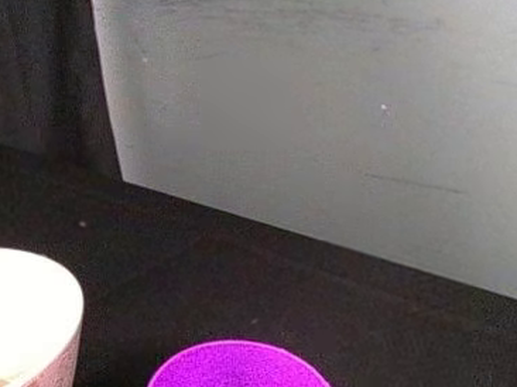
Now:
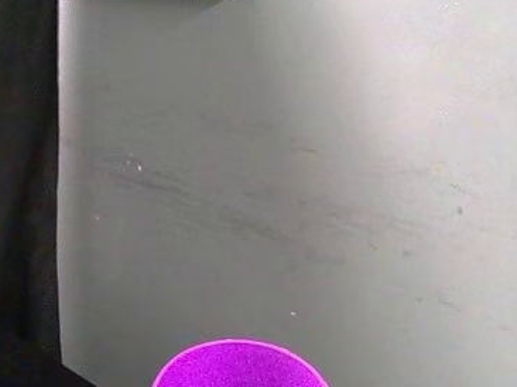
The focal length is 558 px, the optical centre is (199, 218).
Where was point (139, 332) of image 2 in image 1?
[209, 176]
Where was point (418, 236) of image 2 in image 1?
out of view
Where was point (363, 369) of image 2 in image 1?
[477, 150]
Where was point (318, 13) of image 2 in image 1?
out of view
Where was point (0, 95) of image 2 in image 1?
out of view
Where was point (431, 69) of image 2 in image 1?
out of view
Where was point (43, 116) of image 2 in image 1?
out of view
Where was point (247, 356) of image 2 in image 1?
moved
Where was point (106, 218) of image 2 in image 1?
[154, 55]
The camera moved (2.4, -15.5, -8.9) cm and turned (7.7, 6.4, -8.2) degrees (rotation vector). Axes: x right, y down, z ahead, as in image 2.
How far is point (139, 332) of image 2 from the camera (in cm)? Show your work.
In image 1: (209, 176)
Lens distortion: small
Corrected for the turn = (209, 176) rotated by (-7.7, -6.4, 8.2) degrees = (147, 248)
Disparity in y = 248 − 332 = -84 px
Pixels from centre = 248 − 218 = 30 px
Depth = (focal length × move down − pixels from centre × move ahead) / disparity = (558 × (-15.5) − 30 × (-8.9)) / (-84) = (-8649 − (-267)) / (-84) = -8382 / (-84) = 99.8 cm
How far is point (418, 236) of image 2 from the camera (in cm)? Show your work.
In image 1: out of view, so can't triangulate
Depth by eye ≈ 68.5 cm
